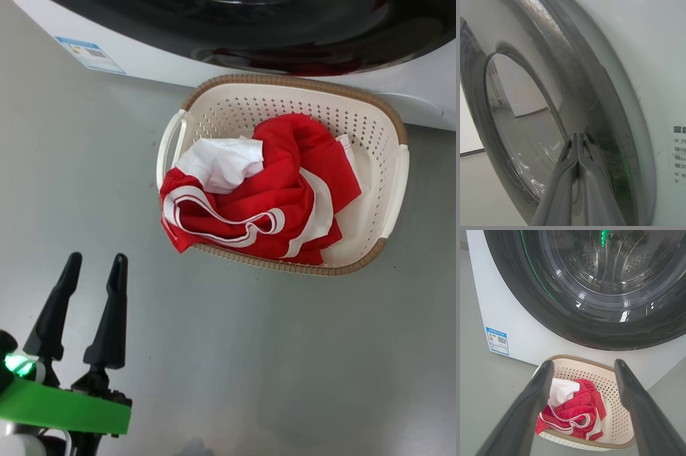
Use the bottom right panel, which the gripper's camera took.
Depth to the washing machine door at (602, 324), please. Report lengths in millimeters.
approximately 379 millimeters
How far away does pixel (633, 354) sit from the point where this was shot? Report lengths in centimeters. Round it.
approximately 45 centimeters
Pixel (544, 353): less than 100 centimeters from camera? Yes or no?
yes
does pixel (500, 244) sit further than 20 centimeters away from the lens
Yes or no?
yes
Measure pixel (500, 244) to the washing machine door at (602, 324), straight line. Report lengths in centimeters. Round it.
approximately 28 centimeters
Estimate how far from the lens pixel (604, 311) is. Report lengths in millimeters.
approximately 378 millimeters
